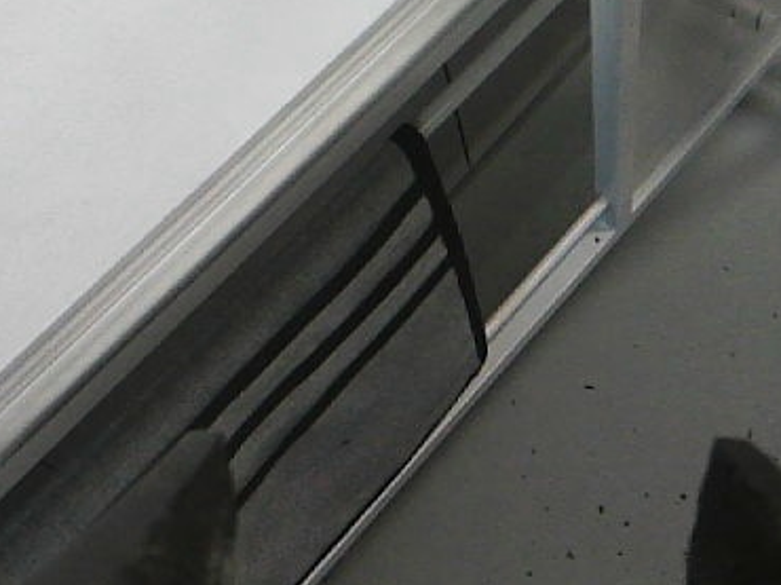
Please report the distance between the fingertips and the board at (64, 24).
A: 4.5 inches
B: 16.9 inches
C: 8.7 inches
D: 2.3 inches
C
